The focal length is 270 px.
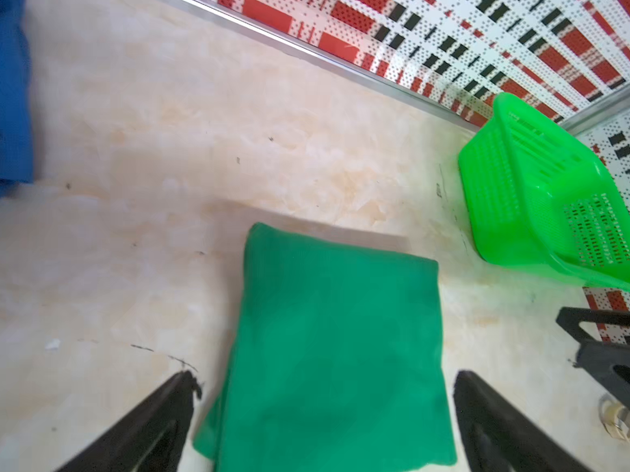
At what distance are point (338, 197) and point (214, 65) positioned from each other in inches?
7.47

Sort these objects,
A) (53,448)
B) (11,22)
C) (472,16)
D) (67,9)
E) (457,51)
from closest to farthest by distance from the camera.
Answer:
1. (53,448)
2. (11,22)
3. (67,9)
4. (472,16)
5. (457,51)

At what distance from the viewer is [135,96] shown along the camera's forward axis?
0.247 meters

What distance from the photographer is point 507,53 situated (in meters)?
0.457

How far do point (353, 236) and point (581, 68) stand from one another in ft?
1.835

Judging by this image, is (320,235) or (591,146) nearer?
(320,235)

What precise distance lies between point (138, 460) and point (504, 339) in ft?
1.436

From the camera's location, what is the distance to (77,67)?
0.764 feet

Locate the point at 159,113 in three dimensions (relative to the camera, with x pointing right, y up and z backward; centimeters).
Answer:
(-14.1, 10.4, -25.3)

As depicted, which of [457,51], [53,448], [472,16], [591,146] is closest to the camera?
[53,448]

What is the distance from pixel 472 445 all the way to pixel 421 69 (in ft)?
1.780

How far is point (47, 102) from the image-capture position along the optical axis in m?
0.215

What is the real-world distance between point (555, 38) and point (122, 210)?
651 mm

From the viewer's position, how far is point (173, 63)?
275 millimetres

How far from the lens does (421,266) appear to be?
0.901 ft

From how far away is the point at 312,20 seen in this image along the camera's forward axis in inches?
15.45

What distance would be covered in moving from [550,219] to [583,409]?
32.1 centimetres

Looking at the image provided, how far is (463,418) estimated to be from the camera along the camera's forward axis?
0.291 feet

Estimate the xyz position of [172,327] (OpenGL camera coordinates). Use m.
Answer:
(-0.105, -0.063, -0.206)

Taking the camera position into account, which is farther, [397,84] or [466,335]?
[397,84]

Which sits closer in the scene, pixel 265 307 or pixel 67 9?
pixel 265 307

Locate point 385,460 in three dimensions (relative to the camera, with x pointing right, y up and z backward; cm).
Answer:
(5.5, -16.2, -21.2)

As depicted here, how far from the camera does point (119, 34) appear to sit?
259mm
